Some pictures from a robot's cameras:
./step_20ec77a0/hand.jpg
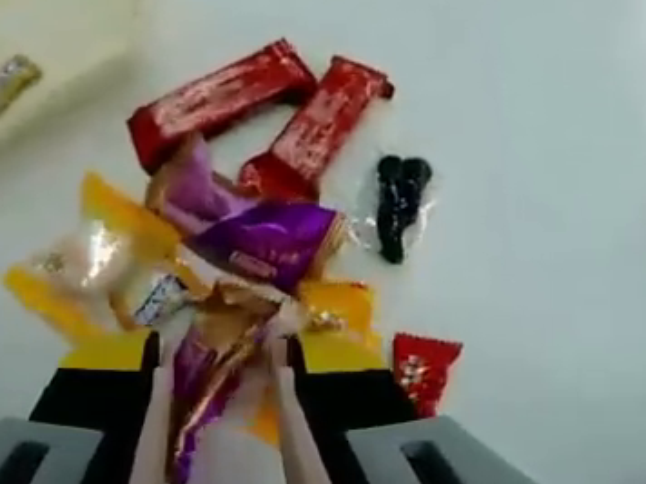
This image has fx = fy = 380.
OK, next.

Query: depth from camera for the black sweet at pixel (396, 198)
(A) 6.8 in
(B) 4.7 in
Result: (A)
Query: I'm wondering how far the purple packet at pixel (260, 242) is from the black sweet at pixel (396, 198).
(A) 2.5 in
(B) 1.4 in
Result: (A)
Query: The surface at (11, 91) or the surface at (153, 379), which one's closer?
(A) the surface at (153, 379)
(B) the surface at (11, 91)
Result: (A)
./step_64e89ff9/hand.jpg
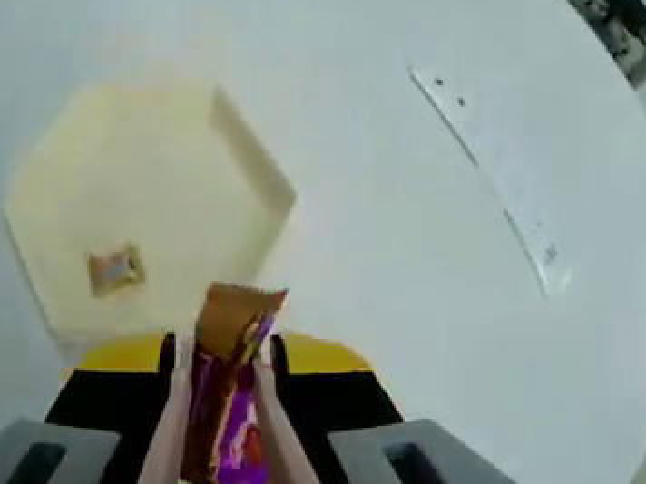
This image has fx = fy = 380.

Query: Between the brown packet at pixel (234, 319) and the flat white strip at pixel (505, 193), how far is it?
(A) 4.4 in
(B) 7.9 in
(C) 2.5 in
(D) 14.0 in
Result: (D)
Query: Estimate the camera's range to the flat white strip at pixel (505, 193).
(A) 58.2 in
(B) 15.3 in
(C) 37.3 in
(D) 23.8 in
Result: (B)
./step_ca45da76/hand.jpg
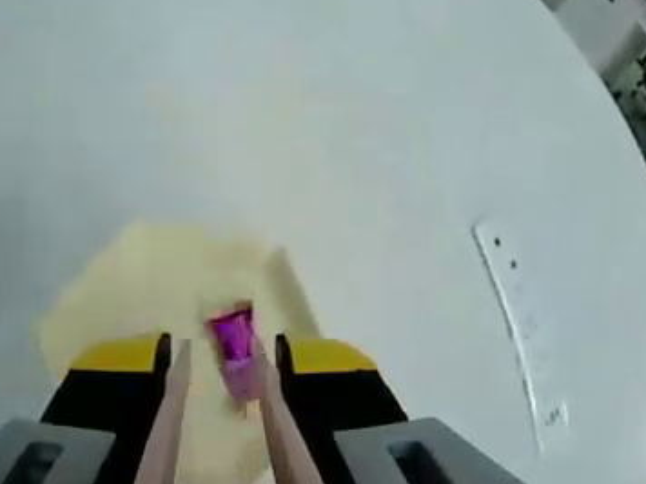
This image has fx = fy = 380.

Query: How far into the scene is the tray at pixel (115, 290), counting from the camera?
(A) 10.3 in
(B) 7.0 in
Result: (A)
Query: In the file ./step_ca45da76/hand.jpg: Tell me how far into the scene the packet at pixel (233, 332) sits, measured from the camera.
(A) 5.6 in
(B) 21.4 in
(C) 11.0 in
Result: (C)
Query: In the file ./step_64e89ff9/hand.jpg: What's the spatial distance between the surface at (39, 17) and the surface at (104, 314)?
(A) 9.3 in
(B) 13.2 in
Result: (B)
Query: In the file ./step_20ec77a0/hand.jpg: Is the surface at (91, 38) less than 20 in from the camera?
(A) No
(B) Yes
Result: (B)
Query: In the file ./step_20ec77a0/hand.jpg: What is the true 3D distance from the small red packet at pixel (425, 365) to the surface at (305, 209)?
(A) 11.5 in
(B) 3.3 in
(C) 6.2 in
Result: (B)
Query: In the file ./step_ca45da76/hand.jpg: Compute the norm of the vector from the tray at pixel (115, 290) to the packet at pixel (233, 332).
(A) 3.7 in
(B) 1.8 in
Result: (A)
